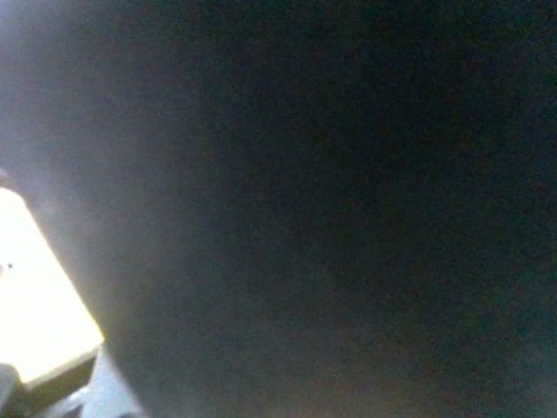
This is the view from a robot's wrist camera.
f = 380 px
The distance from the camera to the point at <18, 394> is 57 mm.
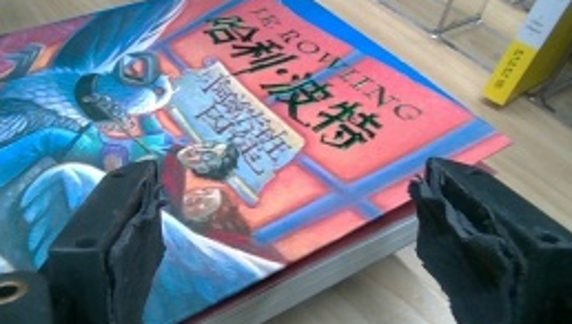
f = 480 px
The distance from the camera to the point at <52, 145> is 166 mm.
